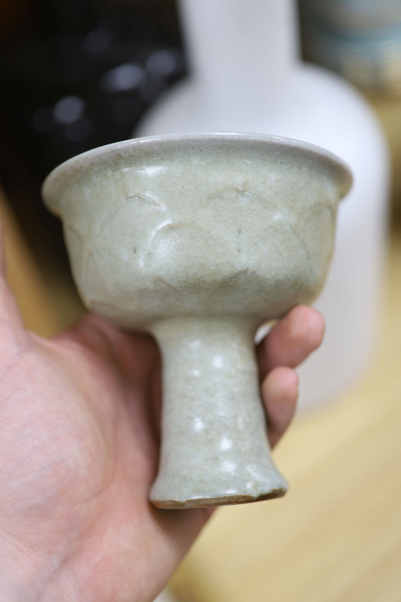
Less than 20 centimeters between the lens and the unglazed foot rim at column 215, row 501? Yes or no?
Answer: No
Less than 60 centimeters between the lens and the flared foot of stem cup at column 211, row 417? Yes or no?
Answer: Yes
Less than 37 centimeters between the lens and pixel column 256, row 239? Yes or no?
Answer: Yes
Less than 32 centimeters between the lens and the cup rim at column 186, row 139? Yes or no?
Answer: Yes
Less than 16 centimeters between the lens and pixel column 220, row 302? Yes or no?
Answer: No
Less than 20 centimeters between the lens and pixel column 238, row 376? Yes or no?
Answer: No
